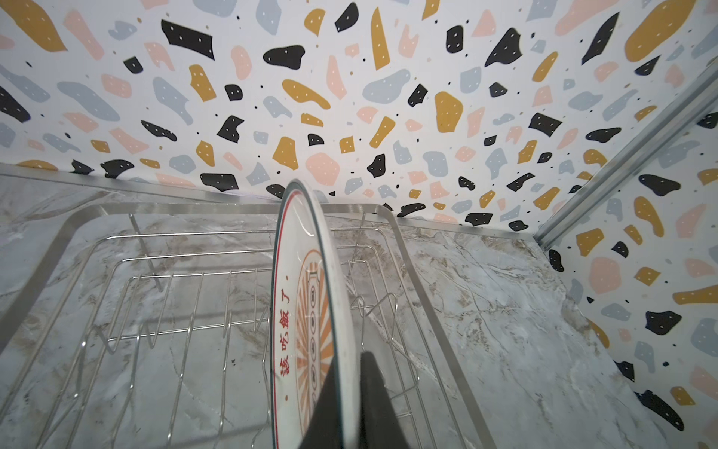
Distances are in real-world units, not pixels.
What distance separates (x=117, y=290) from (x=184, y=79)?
253 mm

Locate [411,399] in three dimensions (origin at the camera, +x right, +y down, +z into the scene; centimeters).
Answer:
(6.5, 18.7, 28.3)

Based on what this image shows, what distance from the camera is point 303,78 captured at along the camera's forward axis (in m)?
0.33

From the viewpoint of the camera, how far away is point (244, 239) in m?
0.37

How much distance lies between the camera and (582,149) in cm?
42.6

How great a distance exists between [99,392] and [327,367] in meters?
0.26

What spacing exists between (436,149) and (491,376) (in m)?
0.31

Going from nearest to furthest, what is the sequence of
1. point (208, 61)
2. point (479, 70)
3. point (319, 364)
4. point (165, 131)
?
1. point (319, 364)
2. point (208, 61)
3. point (479, 70)
4. point (165, 131)

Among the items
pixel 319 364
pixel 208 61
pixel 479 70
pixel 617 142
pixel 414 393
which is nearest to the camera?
pixel 319 364

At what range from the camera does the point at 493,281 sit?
1.396ft

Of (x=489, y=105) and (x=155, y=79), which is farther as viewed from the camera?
(x=489, y=105)

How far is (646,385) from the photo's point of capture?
39.1 centimetres

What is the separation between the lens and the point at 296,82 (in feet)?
1.09

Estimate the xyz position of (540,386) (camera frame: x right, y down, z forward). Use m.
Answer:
(0.244, 0.199, 0.326)

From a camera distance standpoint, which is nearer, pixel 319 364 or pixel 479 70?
pixel 319 364

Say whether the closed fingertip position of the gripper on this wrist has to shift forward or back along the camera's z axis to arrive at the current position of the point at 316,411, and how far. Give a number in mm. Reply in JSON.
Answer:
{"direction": "back", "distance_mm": 28}

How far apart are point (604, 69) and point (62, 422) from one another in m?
0.70

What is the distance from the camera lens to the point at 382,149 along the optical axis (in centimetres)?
40.9

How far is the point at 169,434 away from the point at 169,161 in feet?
1.14

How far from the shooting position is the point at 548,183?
18.64 inches

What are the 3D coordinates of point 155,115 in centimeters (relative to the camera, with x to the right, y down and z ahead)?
(-27.6, -14.0, 35.1)

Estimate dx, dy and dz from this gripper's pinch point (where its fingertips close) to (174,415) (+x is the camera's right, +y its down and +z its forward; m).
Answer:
(-0.164, 0.116, 0.136)

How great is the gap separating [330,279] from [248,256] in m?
0.32

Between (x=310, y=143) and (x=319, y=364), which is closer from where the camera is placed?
(x=319, y=364)

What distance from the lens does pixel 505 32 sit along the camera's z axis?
1.010 feet

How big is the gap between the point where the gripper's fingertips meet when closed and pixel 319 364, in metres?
0.05

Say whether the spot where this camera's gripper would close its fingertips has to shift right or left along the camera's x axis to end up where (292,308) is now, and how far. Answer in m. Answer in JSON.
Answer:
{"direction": "left", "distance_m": 0.044}
